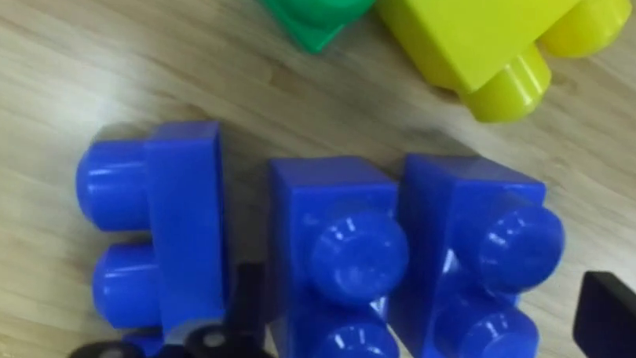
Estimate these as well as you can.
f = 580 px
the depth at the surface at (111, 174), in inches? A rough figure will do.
around 6 inches

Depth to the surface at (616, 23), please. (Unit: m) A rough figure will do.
around 0.18 metres

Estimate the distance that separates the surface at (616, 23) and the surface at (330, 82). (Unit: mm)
around 88 millimetres

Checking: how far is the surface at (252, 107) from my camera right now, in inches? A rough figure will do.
around 7 inches

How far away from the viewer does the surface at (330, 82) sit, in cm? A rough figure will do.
around 19 centimetres

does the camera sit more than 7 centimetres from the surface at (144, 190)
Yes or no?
yes

